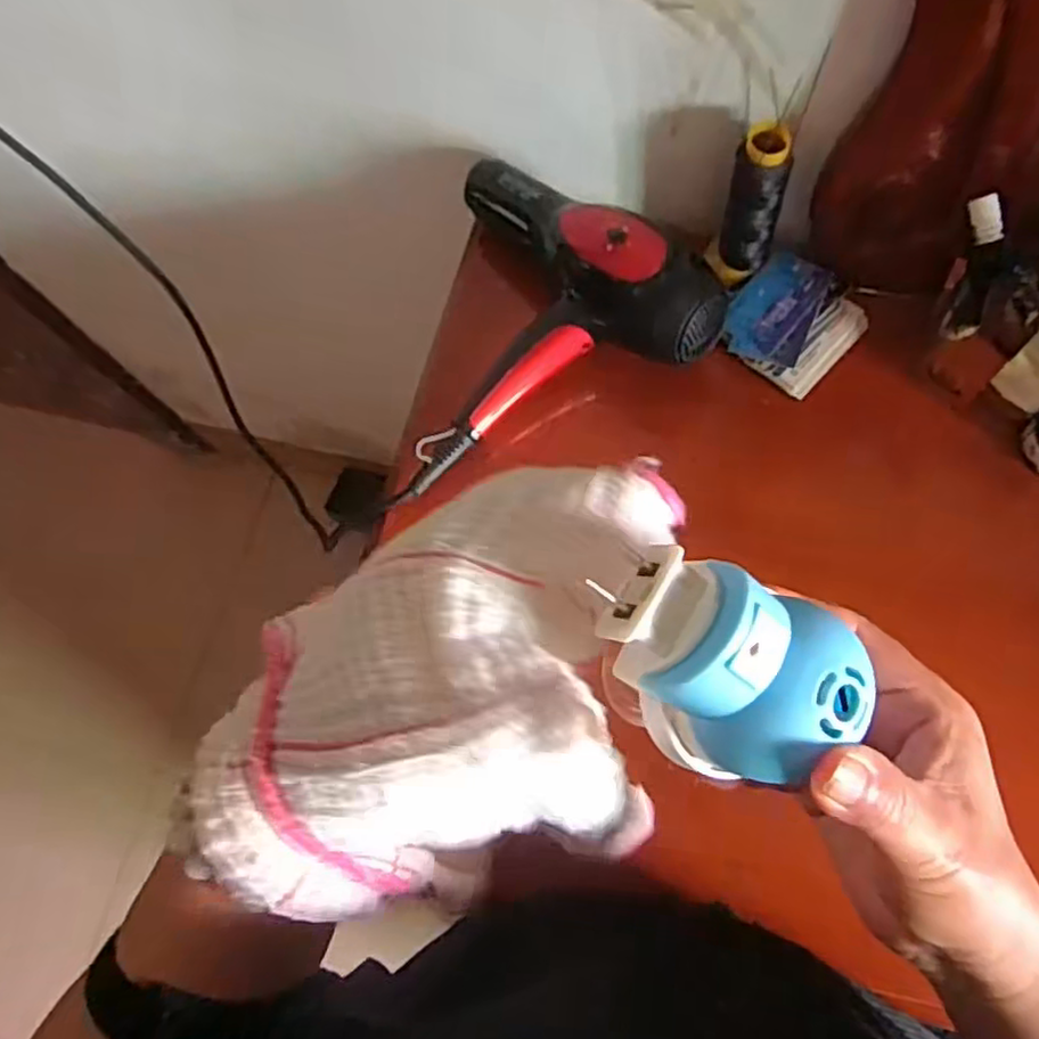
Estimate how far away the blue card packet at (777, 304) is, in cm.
59.2
